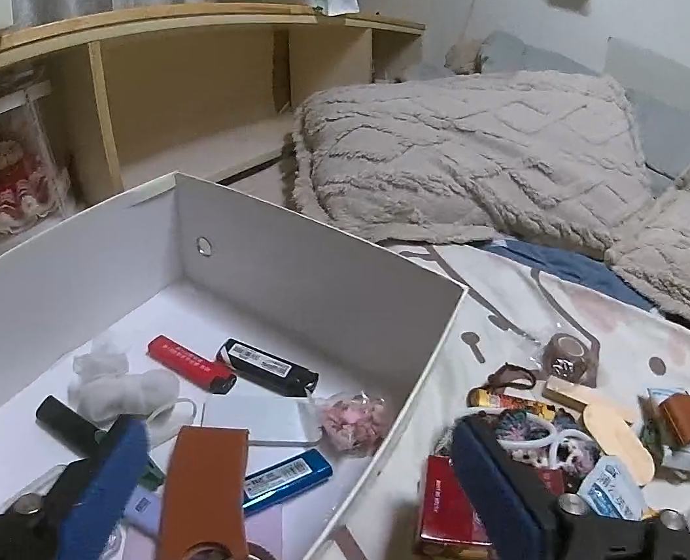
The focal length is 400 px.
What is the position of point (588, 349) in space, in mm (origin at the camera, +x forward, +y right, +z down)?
(340, 240, 62)

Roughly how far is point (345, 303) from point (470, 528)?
0.18 metres

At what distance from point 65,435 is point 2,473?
6.3 centimetres

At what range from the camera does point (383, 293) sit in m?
0.28

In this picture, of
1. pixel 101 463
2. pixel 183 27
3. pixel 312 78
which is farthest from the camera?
pixel 312 78

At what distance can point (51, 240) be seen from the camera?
0.23 m

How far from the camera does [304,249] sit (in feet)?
0.96

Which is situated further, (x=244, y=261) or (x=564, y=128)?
(x=564, y=128)

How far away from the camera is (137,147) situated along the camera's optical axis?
0.70m

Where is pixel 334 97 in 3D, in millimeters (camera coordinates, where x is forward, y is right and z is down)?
(614, -11, -298)

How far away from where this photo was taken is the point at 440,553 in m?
0.17

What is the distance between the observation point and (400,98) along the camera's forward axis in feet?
1.99

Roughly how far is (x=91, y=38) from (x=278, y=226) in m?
0.36

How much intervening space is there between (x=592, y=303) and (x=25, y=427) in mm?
571

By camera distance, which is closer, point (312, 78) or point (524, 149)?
point (524, 149)

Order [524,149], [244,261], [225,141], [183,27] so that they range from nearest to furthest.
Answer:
1. [244,261]
2. [183,27]
3. [524,149]
4. [225,141]

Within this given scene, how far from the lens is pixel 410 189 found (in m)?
0.49

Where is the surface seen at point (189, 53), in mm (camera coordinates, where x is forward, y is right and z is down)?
(720, -315, -492)

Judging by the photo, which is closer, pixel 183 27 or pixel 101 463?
pixel 101 463

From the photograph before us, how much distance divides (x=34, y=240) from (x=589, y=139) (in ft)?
2.51

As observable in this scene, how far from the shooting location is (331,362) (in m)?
0.33

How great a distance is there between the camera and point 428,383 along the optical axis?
1.052 feet

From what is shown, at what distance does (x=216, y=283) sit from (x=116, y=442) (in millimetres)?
289
